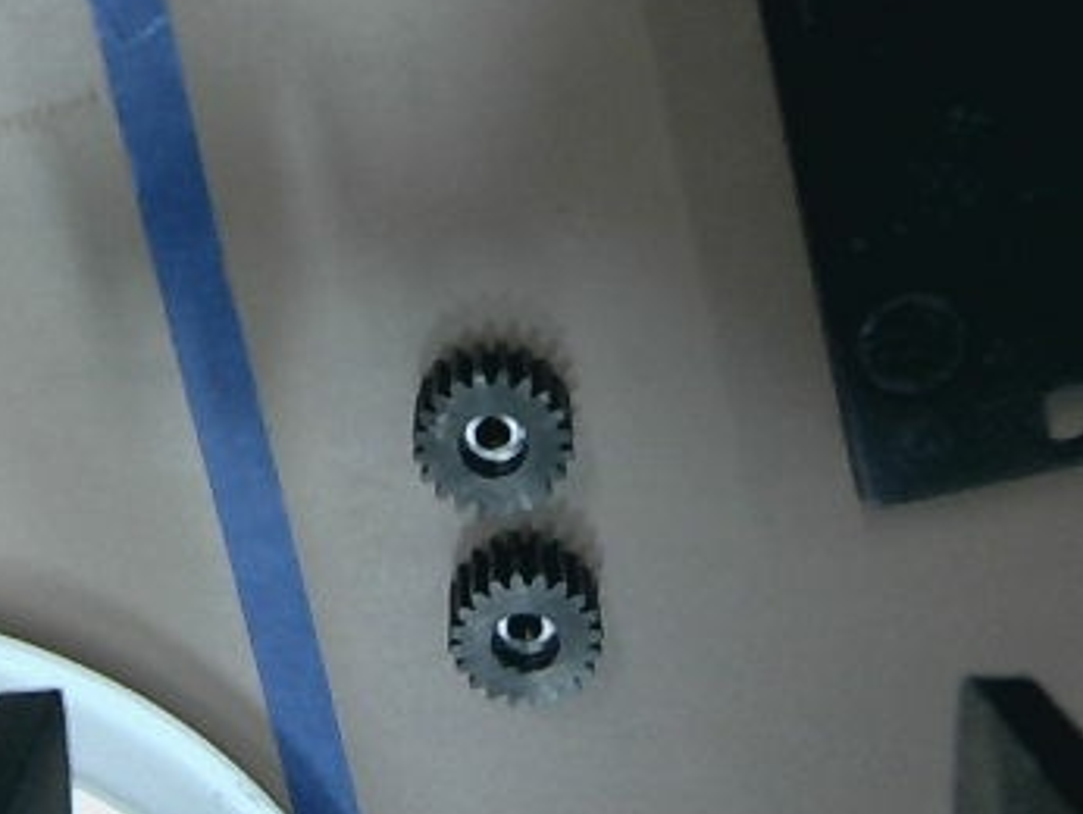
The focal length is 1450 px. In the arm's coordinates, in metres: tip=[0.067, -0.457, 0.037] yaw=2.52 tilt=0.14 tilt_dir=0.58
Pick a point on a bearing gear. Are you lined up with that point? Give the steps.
Bearing gear: at (524, 593)
Spot straight below the gripper: (496, 514)
Gap right in the picture ≈ 0.003 m
Gap up in the picture ≈ -0.010 m
Picture right, in the arm's axes = (cos(yaw), sin(yaw)) = (cos(2.52), sin(2.52)) = (-0.813, 0.582)
Picture up, in the arm's axes = (-sin(yaw), cos(yaw)) = (-0.582, -0.813)
Move = gap right · picture right + gap up · picture up = 0.003 · (-0.813, 0.582) + (-0.010) · (-0.582, -0.813) = (0.003, 0.010) m
Goal = tip + move = (0.067, -0.457) + (0.003, 0.010) = (0.070, -0.447) m
Distance to move = √(0.003² + 0.010²) = 0.010 m
Lined up (within 0.02 m)? 0.010 < 0.02, so yes
